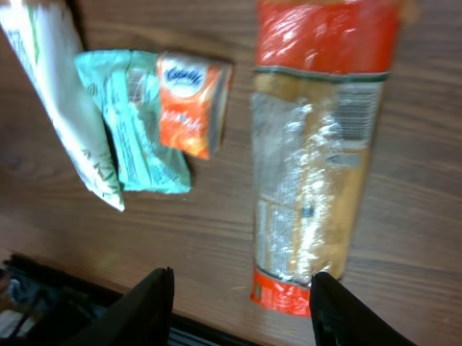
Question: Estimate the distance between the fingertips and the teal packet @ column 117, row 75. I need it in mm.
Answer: 211

